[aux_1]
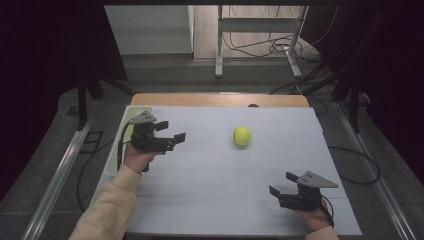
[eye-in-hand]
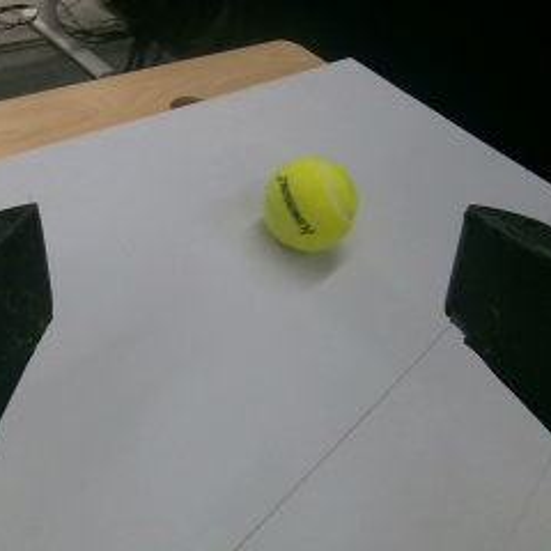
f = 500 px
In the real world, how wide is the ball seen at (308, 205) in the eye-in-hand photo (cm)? around 6.0 cm
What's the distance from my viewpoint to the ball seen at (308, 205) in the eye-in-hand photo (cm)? around 32.7 cm
